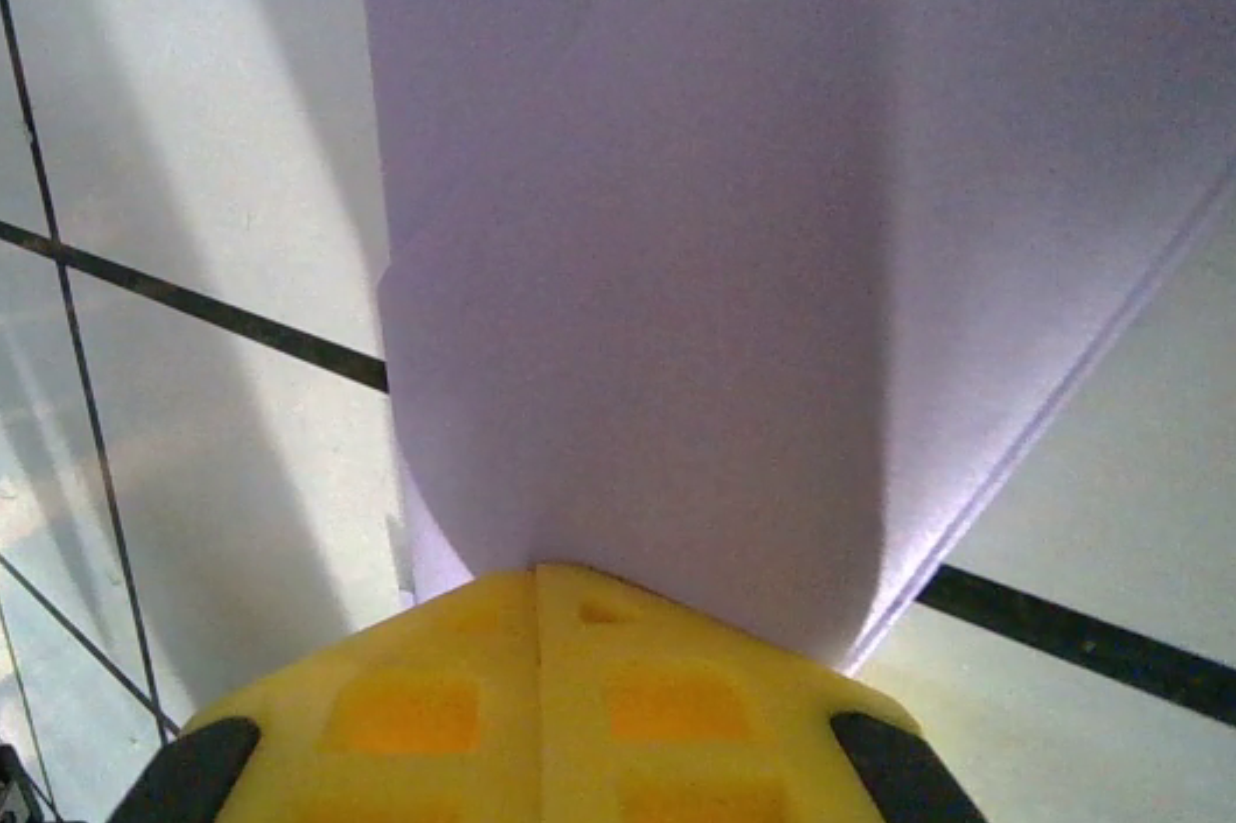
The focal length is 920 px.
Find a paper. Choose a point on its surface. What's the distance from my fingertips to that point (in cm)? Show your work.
Where the fingertips would meet: pixel (537, 617), depth ≈ 9.3 cm
Paper: pixel (752, 173), depth ≈ 6.5 cm
Ahead = object depth − fingertip depth = 6.5 − 9.3 = -2.8 cm
Right of the fingertips ≈ 1.5 cm
Down from the fingertips ≈ -4.2 cm
Straight-line distance = √(ahead² + right² + down²) = √((-2.8)² + 1.5² + (-4.2)²) = 5.3 cm
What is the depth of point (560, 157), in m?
0.077
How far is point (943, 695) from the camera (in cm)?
6.7
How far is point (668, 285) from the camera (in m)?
0.072
